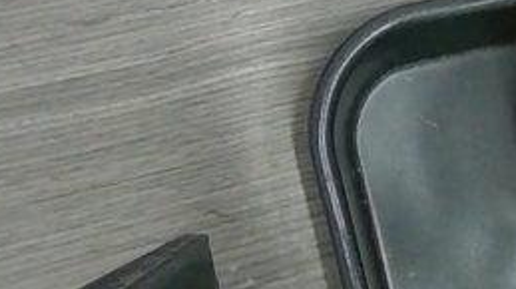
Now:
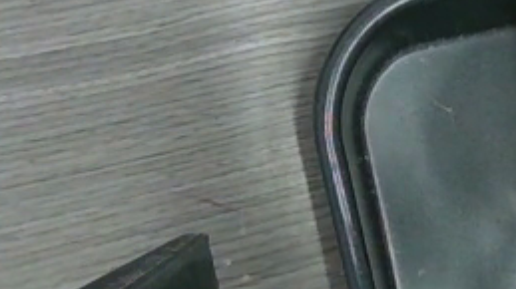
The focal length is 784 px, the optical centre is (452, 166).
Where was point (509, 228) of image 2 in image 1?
[493, 232]
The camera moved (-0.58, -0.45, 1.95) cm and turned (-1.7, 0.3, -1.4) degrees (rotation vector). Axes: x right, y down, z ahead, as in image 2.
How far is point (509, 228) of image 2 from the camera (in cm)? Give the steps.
In image 1: (493, 232)
Lens distortion: small
Without the rotation = (493, 232) rotated by (1.7, -0.3, 1.4) degrees = (487, 210)
Shift in x = 487 - 509 = -22 px
Pixels from centre = 487 - 452 = 35 px
Depth = (focal length * move right - pixels from centre * move ahead) / shift = (784 * (-0.58) - 35 * 1.95) / (-22) = (-454.72 - 68.25) / (-22) = -522.97 / (-22) = 23.8 cm
